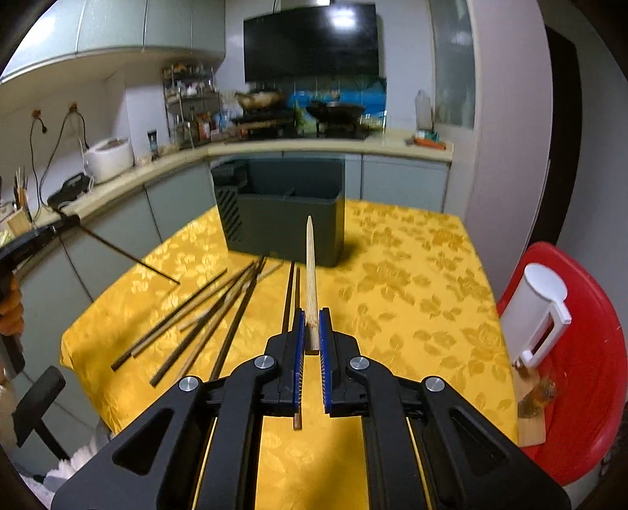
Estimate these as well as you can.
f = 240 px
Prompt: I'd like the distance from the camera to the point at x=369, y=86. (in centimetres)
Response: 119.3 cm

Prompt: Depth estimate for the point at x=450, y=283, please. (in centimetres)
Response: 33.9 cm

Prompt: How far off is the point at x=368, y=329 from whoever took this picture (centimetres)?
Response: 28.1 cm

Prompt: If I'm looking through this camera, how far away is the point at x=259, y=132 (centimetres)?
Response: 122.6 cm

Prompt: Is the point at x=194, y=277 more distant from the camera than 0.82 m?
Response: no

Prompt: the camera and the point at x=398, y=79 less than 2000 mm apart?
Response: yes

